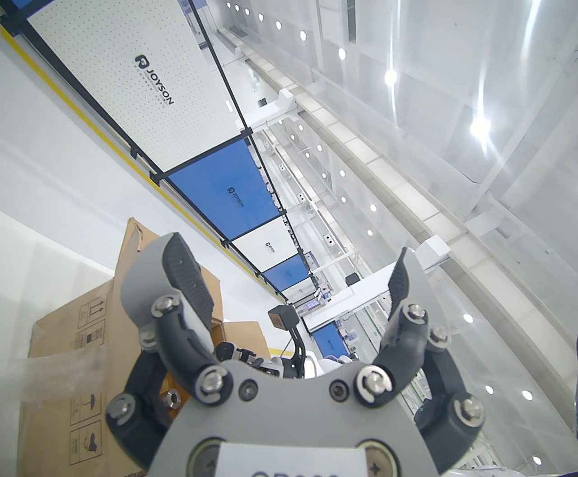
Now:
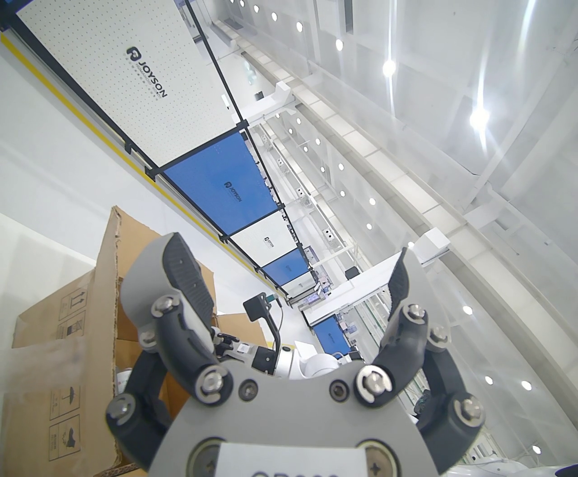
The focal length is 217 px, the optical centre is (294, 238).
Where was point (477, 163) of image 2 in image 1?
[477, 172]
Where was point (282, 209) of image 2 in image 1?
[283, 215]
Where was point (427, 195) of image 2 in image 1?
[428, 203]
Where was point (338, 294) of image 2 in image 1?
[338, 300]
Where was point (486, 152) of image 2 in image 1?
[487, 161]
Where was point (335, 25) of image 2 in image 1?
[338, 35]
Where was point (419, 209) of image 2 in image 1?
[420, 216]
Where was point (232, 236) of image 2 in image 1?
[233, 241]
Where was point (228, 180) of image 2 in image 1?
[231, 186]
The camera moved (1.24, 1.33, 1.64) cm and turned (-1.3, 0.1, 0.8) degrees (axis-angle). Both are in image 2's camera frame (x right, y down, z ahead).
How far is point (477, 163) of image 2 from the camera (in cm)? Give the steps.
In image 1: (477, 172)
Lens distortion: too large to triangulate
Estimated depth ≈ 442.3 cm
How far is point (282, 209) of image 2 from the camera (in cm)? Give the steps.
In image 1: (283, 215)
Lens distortion: small
With the camera's turn undone = (283, 215) rotated by (1.3, -0.1, -0.8) degrees = (282, 210)
Shift in y = 210 − 209 = 1 px, too small to triangulate
Estimated depth ≈ 347.6 cm
